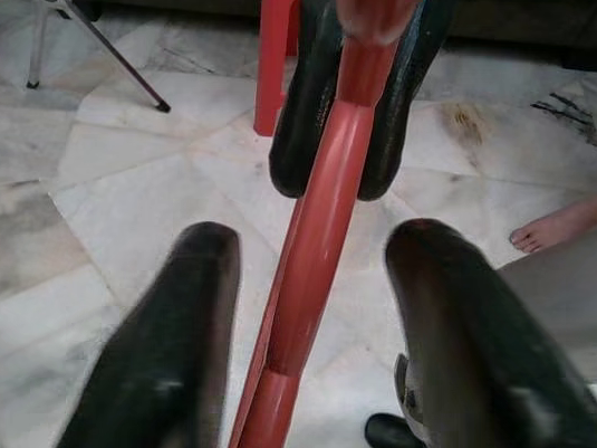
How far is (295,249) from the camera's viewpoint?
97 millimetres

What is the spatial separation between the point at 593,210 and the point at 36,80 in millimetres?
1389

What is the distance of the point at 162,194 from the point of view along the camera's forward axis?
40.68 inches

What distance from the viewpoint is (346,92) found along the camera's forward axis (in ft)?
0.31

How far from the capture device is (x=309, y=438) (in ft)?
2.51

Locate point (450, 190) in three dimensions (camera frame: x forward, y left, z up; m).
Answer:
(1.045, -0.344, 0.076)

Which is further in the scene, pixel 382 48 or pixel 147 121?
pixel 147 121

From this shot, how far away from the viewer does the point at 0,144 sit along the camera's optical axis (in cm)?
111.3

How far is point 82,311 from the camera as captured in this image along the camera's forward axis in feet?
2.91

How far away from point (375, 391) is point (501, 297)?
0.79m

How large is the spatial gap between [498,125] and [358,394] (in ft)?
2.48

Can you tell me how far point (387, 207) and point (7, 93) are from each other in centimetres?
106.7

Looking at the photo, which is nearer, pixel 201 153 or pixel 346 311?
pixel 346 311

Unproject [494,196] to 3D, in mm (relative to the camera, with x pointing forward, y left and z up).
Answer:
(1035, -441, 63)

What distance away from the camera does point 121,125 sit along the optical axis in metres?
1.15

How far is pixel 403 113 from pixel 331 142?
0.03m

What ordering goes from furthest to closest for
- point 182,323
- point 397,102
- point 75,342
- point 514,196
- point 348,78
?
point 514,196, point 75,342, point 397,102, point 348,78, point 182,323

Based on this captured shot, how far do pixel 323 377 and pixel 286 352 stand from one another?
75.9cm

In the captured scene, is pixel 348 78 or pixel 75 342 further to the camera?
pixel 75 342

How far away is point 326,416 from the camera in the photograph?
785 millimetres

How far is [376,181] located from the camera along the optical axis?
0.12 m

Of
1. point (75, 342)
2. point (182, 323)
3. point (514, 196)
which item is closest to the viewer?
point (182, 323)

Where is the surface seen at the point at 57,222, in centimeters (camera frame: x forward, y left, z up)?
(99.5, 53.8, 0.2)
